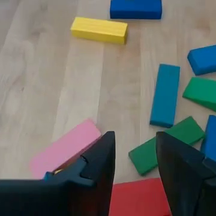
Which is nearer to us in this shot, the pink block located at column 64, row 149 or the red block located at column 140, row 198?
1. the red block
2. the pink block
1
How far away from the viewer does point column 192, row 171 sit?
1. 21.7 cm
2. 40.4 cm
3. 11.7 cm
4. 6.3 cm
4
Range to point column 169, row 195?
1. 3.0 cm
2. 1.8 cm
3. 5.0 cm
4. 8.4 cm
4
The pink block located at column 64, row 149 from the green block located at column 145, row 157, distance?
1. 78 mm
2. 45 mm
1
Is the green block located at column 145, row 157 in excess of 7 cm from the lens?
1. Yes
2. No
1
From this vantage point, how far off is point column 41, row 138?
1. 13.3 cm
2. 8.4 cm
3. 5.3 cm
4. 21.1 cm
4
